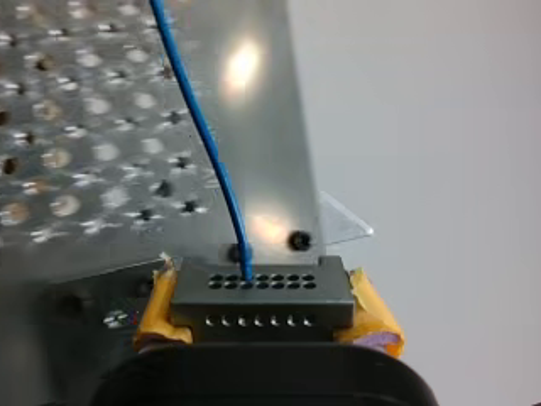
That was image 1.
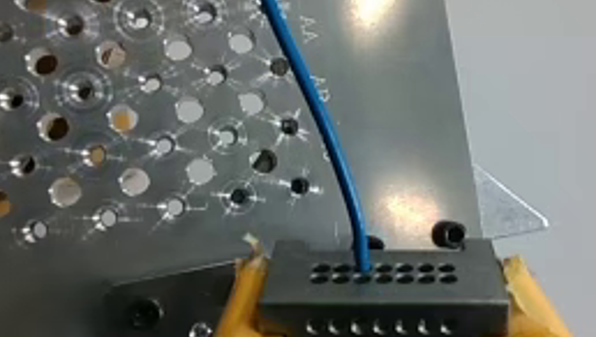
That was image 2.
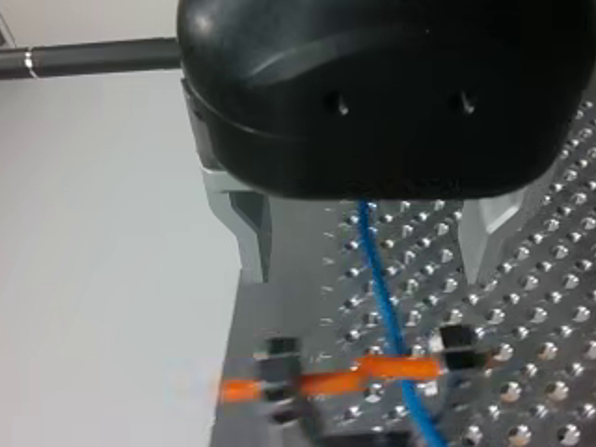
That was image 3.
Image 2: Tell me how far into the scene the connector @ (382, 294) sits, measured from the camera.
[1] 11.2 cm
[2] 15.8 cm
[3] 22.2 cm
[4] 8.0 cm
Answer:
1
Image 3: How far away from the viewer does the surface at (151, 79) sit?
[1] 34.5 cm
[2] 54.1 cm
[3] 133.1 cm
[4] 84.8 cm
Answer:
2
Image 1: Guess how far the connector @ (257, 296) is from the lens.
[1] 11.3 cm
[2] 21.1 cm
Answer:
1
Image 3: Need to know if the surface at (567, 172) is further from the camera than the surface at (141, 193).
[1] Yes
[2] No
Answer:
2
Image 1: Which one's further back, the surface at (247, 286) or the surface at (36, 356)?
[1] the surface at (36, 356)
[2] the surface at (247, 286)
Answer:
1
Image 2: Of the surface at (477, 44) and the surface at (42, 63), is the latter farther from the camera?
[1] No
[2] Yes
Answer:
1
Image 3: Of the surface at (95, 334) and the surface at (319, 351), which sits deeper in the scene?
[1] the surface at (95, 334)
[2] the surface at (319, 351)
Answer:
1
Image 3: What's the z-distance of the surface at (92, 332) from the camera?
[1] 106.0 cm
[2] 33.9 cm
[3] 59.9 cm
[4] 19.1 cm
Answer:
2
